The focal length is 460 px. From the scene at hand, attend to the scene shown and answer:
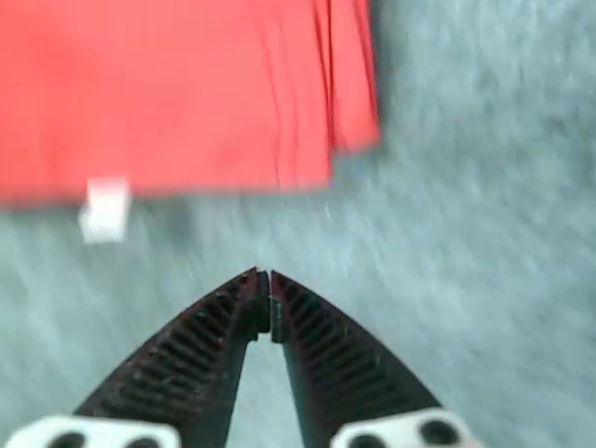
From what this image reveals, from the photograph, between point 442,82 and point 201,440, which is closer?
point 201,440

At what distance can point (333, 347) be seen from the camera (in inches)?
4.01

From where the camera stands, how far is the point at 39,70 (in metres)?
0.172

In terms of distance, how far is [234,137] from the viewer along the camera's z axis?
172 mm

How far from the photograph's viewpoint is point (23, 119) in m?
0.178

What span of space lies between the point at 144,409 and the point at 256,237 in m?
0.107

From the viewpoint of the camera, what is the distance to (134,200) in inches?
7.28

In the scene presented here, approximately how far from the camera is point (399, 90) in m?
0.162

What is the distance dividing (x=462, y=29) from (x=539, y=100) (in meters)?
0.036

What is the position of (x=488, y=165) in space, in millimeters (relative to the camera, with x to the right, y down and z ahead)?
(69, -21, 167)

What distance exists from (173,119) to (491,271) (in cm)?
13.5

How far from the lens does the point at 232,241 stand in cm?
18.7

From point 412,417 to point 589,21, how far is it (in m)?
0.144

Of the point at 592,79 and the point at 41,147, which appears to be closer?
the point at 592,79

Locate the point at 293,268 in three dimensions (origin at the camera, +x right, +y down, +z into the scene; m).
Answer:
(-0.002, 0.018, 0.188)

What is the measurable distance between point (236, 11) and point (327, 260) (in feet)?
0.321

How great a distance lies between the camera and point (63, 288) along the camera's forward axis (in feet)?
0.658

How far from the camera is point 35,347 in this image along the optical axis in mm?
212

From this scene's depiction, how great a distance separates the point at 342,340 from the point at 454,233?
0.091 metres

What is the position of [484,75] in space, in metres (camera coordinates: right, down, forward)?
(0.064, -0.051, 0.158)

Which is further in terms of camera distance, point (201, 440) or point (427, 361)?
point (427, 361)

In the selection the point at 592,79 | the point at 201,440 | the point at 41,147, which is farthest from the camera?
the point at 41,147

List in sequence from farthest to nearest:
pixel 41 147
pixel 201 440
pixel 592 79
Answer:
pixel 41 147, pixel 592 79, pixel 201 440
